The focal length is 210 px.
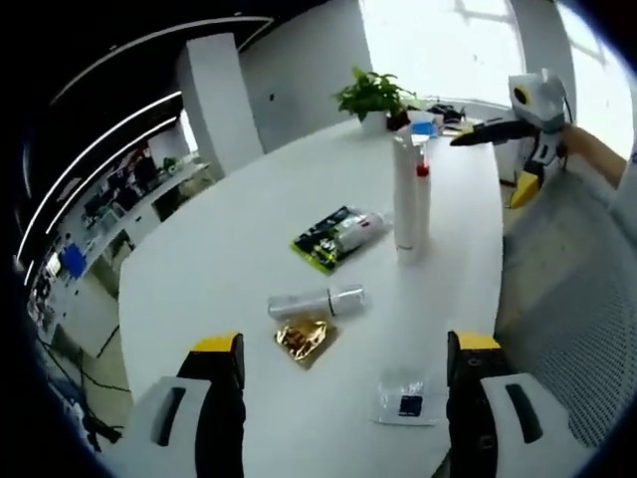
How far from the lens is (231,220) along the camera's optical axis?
52.6cm

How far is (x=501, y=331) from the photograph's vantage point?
0.614 feet

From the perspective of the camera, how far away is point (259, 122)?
2813mm

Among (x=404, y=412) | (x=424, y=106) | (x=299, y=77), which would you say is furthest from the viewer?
(x=299, y=77)

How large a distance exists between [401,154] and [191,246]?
555mm

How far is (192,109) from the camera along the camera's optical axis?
1.742 m

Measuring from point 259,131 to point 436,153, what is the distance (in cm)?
321.4

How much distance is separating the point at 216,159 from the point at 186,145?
2.832 metres

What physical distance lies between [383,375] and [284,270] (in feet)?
0.738

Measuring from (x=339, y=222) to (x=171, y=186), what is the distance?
229.6 cm

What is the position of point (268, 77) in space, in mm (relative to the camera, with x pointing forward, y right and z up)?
(2226, -1046, 2461)

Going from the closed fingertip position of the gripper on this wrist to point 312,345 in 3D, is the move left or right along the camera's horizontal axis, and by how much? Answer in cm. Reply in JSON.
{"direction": "left", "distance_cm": 3.0}

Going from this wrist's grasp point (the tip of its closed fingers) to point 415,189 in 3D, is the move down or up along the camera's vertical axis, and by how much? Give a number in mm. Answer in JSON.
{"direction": "up", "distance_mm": 114}

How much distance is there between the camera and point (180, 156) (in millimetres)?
3541

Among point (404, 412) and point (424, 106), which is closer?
point (404, 412)

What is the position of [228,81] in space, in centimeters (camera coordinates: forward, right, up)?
(176.5, -140.0, 206.4)

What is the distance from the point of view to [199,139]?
6.761 feet

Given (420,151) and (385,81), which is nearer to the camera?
(420,151)

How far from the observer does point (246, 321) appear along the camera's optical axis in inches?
10.62

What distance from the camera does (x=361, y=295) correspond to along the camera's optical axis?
0.251 m

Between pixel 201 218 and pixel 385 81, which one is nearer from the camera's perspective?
pixel 201 218

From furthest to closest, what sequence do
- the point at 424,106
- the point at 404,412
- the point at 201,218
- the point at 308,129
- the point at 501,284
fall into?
the point at 308,129, the point at 424,106, the point at 201,218, the point at 501,284, the point at 404,412

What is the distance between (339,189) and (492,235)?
369mm

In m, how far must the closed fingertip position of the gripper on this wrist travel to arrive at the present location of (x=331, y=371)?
0.115

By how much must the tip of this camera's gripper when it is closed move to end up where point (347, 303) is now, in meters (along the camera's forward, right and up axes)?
(0.122, 0.013, -0.019)

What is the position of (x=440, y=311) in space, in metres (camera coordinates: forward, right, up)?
(0.226, 0.122, -0.080)

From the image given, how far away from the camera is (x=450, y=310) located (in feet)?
0.732
